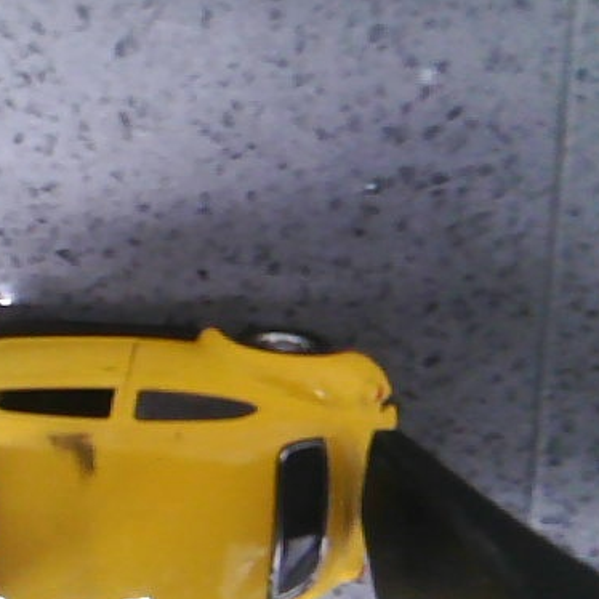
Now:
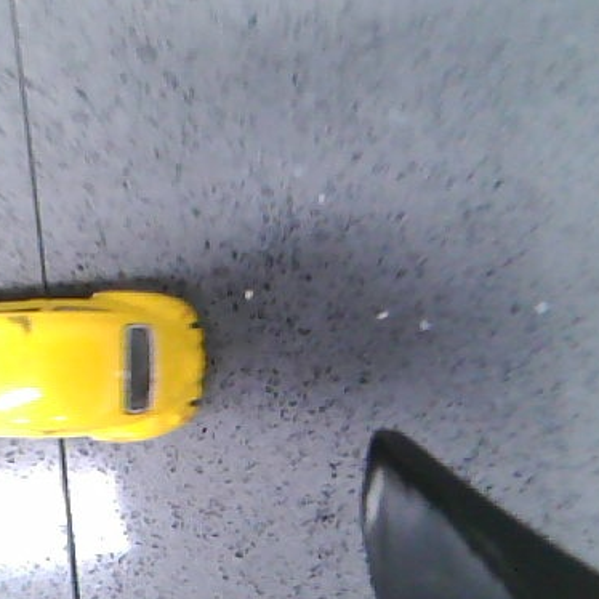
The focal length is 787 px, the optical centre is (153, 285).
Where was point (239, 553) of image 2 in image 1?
out of view
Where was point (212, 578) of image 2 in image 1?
out of view
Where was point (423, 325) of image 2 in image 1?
out of view
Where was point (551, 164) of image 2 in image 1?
out of view
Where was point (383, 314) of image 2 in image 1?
out of view
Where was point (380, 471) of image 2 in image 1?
on the gripper
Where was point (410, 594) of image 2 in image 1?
on the gripper
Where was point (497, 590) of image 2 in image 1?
on the gripper
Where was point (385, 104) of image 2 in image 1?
out of view
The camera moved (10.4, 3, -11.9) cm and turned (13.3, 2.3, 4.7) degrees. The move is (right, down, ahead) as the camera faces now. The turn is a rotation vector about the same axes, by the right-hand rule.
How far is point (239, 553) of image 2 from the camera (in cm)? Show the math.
Same point in image 1: out of view, so can't triangulate
Depth ≈ 26.0 cm
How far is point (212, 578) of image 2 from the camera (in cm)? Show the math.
Same point in image 1: out of view, so can't triangulate
Depth ≈ 26.0 cm
